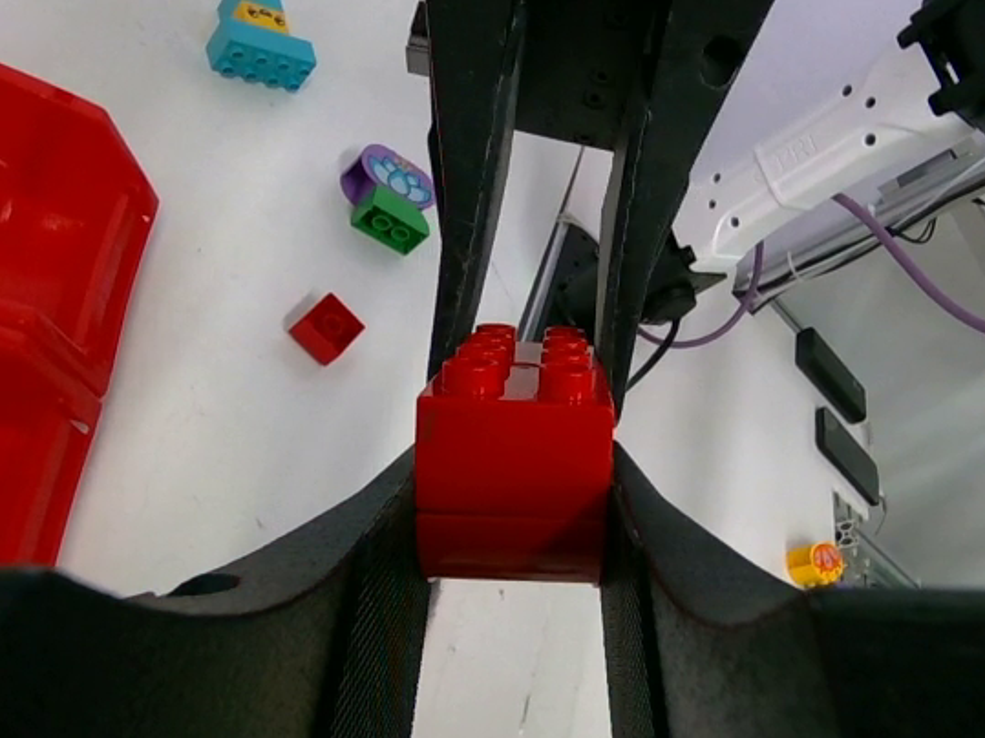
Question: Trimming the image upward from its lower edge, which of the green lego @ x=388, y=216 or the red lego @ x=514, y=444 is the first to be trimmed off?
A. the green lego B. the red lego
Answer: B.

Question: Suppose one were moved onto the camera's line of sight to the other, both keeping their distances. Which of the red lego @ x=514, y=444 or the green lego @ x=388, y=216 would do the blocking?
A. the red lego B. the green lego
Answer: A.

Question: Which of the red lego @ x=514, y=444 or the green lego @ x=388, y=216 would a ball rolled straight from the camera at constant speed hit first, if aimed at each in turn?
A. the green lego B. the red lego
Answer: B.

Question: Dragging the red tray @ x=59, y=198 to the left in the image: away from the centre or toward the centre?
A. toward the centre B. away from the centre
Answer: B.

